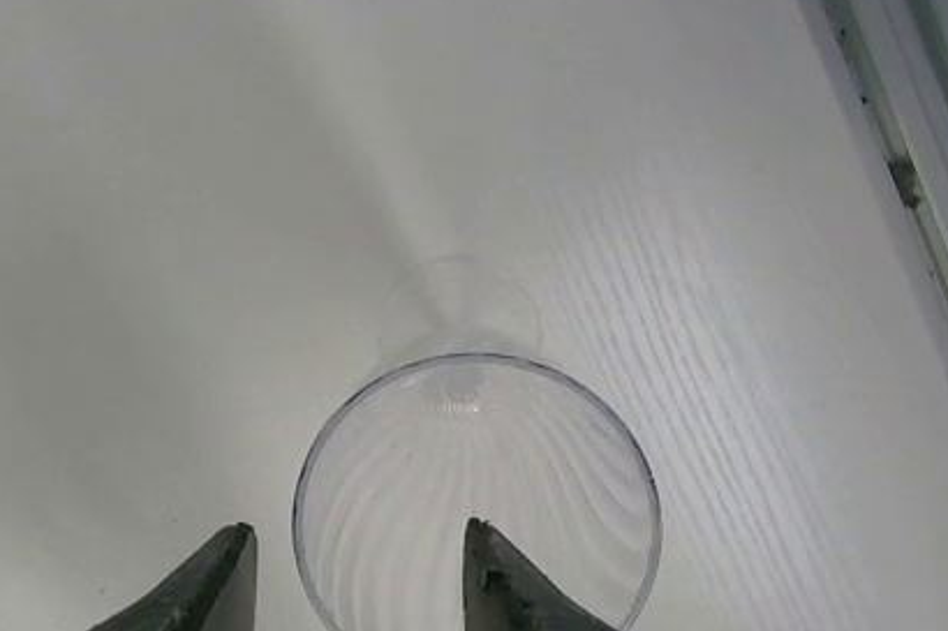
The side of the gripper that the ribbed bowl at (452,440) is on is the right.
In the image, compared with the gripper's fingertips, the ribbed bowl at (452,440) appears higher.
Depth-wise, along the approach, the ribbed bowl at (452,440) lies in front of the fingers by 0.13 metres.
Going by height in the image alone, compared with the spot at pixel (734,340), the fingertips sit lower.
